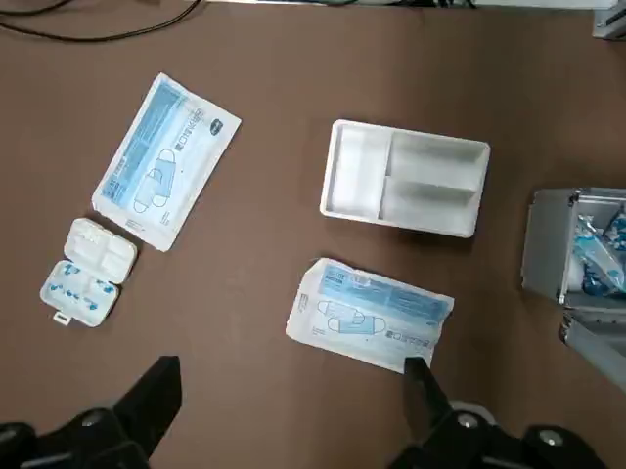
Find the true width of the white compartment tray at <392, 176>.
[A] 21.4 centimeters [B] 14.4 centimeters
[B]

What would the white compartment tray at <392, 176> measure tip to tip?
[A] 23.6 centimeters [B] 46.3 centimeters [C] 33.1 centimeters [D] 16.8 centimeters
[A]

Let me know the depth of the white compartment tray at <392, 176>.
[A] 59.1 centimeters [B] 123.9 centimeters [C] 85.6 centimeters
[A]

